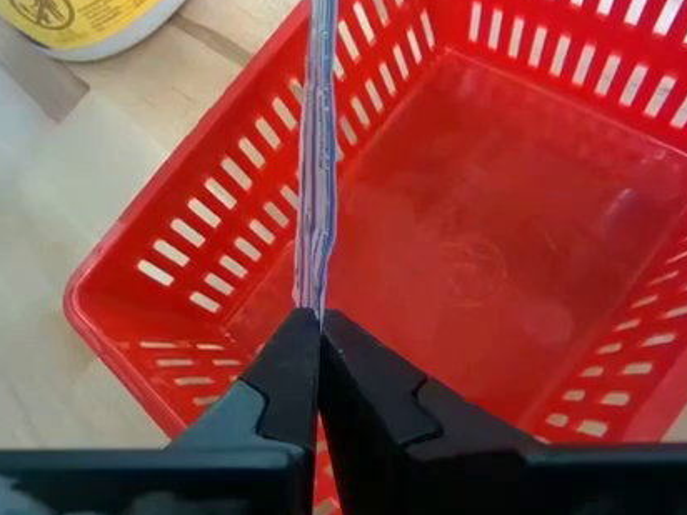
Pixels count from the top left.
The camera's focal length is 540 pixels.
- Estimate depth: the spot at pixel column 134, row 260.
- 0.135 meters
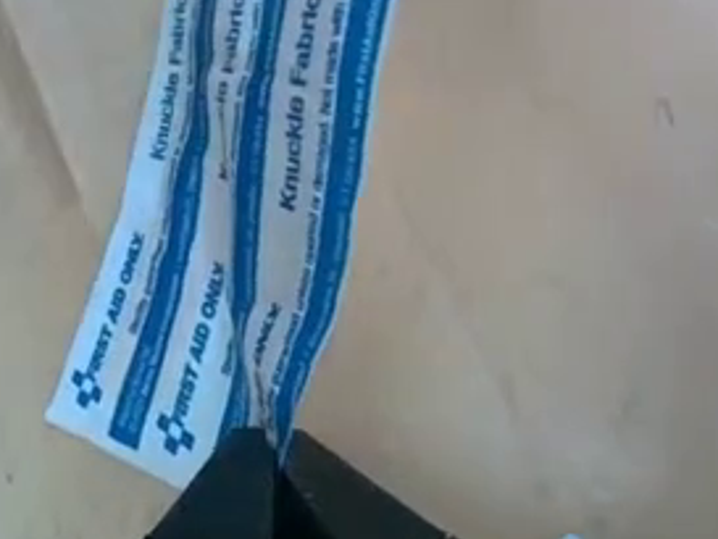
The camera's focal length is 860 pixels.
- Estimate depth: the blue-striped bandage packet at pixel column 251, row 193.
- 0.115 meters
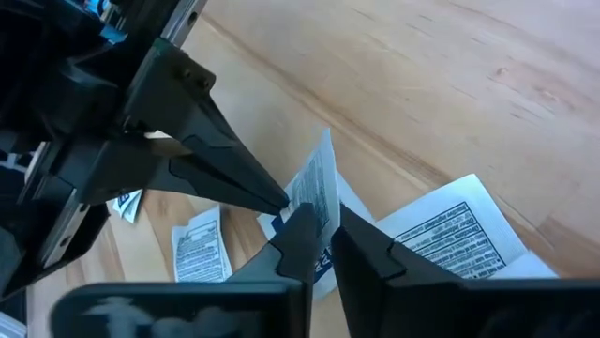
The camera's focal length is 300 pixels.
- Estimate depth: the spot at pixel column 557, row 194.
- 0.085 meters
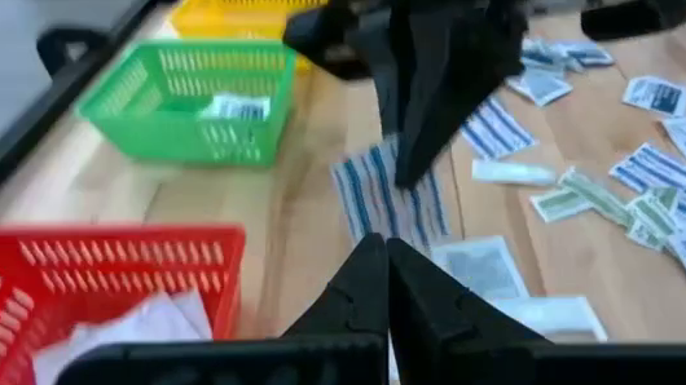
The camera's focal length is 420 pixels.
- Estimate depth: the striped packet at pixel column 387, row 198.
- 0.195 meters
